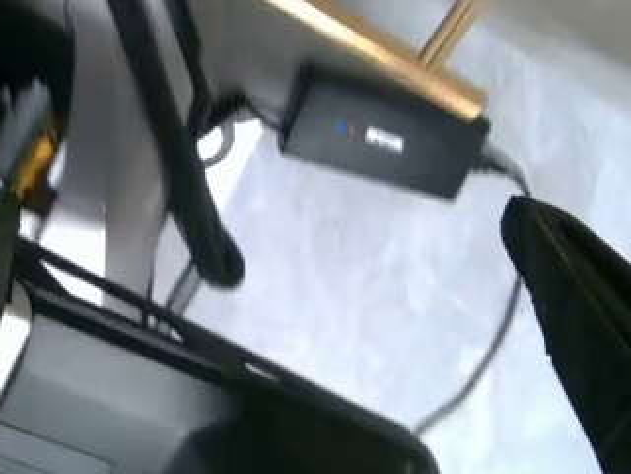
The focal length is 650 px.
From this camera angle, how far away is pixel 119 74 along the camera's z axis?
1.348 ft

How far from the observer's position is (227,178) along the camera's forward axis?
2.318ft

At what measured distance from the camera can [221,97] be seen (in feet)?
2.169

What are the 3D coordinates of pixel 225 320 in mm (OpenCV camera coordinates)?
(-114, 105, 802)

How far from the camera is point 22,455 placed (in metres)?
0.268

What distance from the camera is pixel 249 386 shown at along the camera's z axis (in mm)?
285

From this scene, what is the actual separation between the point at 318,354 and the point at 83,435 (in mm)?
584

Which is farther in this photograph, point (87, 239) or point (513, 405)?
point (513, 405)

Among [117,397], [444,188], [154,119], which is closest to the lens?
[117,397]

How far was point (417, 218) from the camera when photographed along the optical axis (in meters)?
0.765

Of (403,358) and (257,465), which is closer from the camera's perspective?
(257,465)

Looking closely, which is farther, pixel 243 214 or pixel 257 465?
pixel 243 214

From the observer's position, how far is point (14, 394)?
0.256 m

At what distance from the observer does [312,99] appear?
2.110 feet

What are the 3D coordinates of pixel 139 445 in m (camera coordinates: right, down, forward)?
(-0.078, 0.092, 0.278)

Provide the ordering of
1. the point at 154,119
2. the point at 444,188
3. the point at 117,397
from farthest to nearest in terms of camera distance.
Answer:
the point at 444,188
the point at 154,119
the point at 117,397

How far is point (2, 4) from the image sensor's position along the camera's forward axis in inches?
15.23

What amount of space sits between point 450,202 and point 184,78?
0.381m

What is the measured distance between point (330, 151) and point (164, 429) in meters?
0.431

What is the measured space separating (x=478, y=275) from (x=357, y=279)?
145 mm

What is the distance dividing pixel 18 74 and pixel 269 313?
1.512 ft

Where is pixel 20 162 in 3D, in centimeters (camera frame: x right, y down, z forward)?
(-26.5, -6.7, 54.8)

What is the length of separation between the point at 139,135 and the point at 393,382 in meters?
0.556
